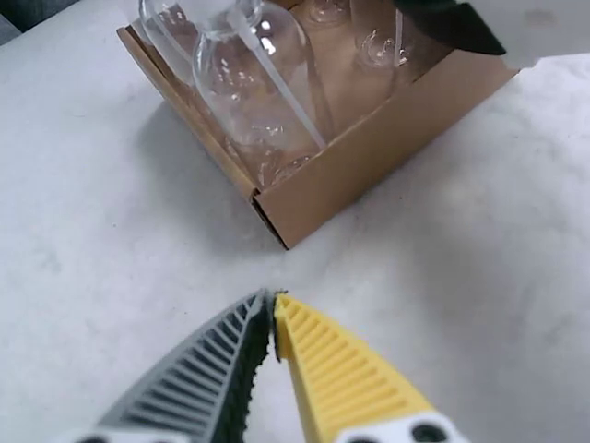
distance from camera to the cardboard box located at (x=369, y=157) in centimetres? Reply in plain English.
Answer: From the viewpoint of this photo, the cardboard box located at (x=369, y=157) is 19.3 cm away.
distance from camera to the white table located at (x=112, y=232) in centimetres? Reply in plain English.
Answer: From the viewpoint of this photo, the white table located at (x=112, y=232) is 26.1 cm away.
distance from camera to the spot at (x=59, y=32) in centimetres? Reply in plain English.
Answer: From the viewpoint of this photo, the spot at (x=59, y=32) is 38.8 cm away.
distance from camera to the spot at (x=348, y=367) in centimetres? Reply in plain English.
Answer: From the viewpoint of this photo, the spot at (x=348, y=367) is 9.6 cm away.
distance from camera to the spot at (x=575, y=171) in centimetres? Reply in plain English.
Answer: From the viewpoint of this photo, the spot at (x=575, y=171) is 18.3 cm away.
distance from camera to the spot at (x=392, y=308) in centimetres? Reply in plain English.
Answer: From the viewpoint of this photo, the spot at (x=392, y=308) is 18.2 cm away.
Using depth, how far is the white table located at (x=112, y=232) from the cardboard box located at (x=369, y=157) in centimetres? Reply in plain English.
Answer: Between the white table located at (x=112, y=232) and the cardboard box located at (x=369, y=157), the distance is 16.8 cm.
